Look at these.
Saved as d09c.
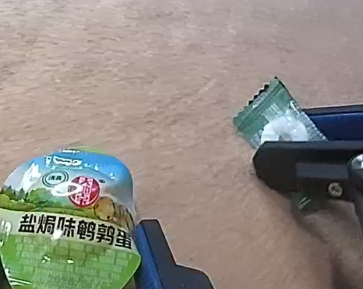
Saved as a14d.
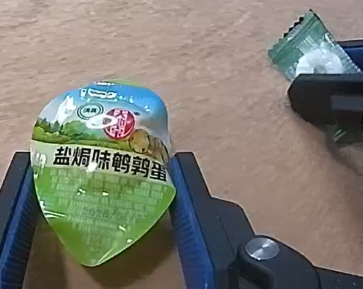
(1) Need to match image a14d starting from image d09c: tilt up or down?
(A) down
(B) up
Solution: (A)
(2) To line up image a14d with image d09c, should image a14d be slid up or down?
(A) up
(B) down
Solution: (B)
